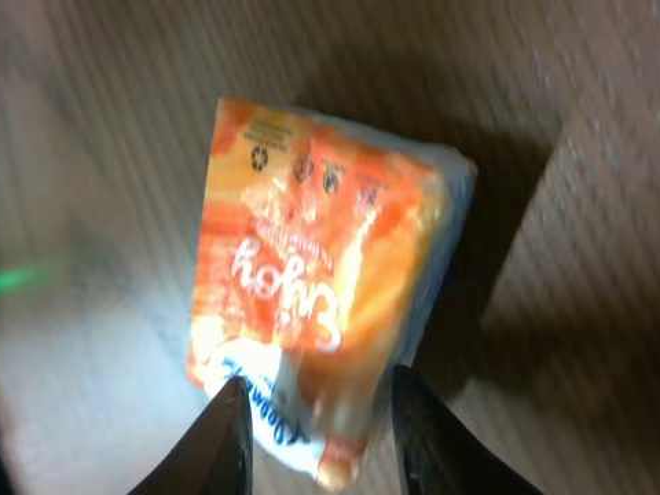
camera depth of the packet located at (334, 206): 0.08 meters
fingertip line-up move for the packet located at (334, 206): right 0.00 meters, then up 0.04 meters
